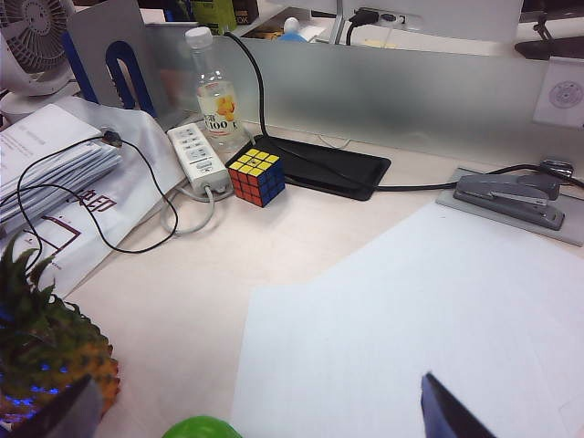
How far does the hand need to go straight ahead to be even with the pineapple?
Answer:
17.1 centimeters.
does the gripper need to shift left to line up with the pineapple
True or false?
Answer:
True.
